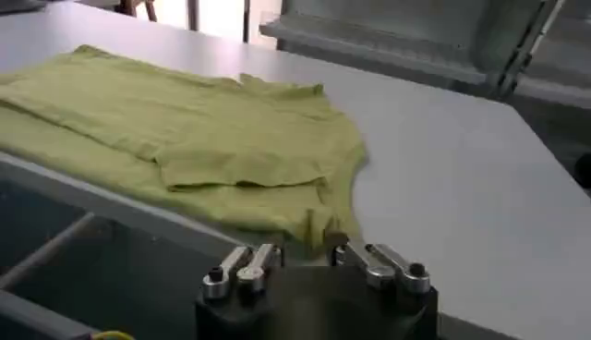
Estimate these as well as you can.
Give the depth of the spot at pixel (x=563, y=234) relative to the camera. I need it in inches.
13.2 inches.
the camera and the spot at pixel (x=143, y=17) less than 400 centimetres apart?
Yes.
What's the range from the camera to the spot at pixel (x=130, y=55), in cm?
58.1 centimetres.
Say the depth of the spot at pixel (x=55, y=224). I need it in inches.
44.1 inches.
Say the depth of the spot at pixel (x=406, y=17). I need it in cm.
139.9 centimetres.
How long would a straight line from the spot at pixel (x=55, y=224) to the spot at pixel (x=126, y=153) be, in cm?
107.7 centimetres.
